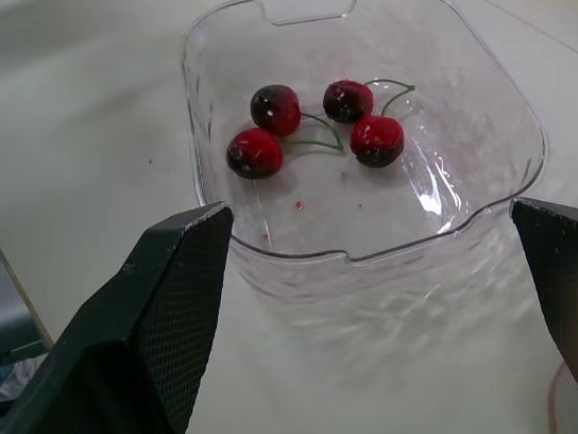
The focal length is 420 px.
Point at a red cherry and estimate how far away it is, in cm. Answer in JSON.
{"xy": [254, 152], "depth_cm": 23.1}
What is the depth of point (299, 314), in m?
0.205
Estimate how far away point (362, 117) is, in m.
0.260
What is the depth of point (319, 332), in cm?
20.1
